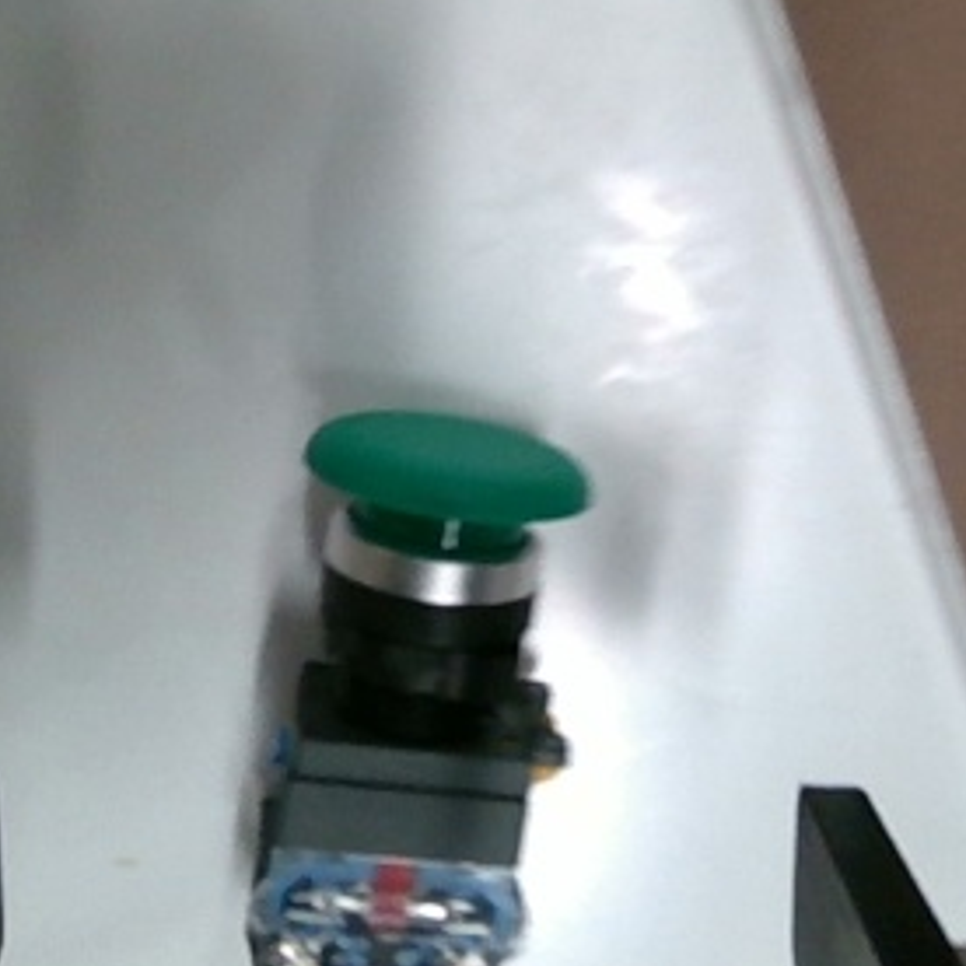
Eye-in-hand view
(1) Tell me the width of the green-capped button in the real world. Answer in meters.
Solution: 0.022 m
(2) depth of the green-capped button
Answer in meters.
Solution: 0.200 m
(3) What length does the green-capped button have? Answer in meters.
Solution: 0.041 m
